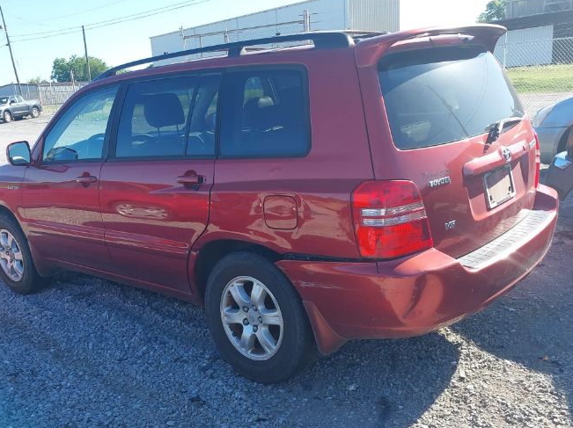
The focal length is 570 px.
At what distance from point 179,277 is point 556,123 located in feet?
19.0

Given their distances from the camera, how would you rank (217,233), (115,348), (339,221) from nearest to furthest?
(339,221) → (217,233) → (115,348)

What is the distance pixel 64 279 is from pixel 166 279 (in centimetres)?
214

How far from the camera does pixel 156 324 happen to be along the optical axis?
14.2ft

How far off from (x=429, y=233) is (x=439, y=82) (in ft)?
2.98

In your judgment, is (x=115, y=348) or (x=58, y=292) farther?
(x=58, y=292)

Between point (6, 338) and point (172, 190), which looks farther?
point (6, 338)

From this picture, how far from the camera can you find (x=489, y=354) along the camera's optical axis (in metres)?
3.60

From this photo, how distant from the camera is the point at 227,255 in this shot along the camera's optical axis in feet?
11.2

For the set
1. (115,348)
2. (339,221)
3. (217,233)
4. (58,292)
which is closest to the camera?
(339,221)

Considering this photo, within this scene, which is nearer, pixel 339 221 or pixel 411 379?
pixel 339 221

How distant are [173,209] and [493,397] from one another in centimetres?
219

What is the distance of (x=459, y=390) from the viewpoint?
3.23 m

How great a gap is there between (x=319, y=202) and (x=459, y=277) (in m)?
0.81

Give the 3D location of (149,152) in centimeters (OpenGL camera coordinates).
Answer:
(-94, 42, -387)

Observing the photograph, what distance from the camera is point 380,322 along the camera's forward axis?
287 centimetres

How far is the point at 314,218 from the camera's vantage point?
2925 millimetres

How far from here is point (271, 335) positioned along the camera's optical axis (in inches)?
131

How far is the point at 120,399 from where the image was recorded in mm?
3331

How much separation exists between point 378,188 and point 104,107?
2495 millimetres

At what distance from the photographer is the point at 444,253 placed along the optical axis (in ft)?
9.66

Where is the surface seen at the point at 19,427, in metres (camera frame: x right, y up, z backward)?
(-1.49, -1.20, -3.08)

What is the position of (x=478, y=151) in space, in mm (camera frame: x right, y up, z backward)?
(1063, 345, -3182)
